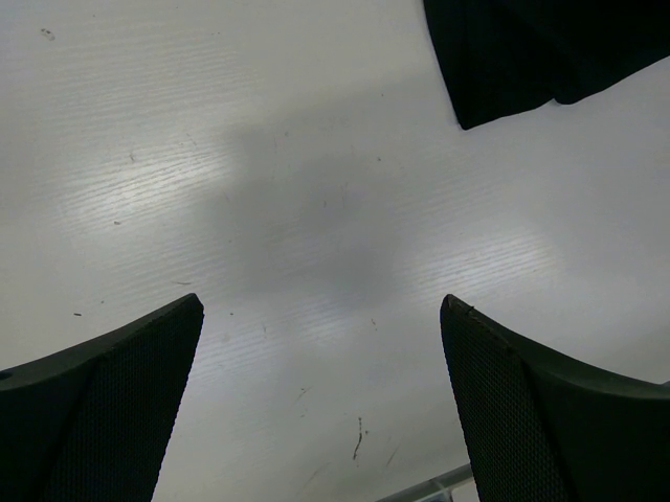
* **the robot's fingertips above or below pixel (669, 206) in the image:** below
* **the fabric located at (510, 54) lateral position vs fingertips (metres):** 0.130 right
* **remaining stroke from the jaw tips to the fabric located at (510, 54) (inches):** 8.5
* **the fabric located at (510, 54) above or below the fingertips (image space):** above
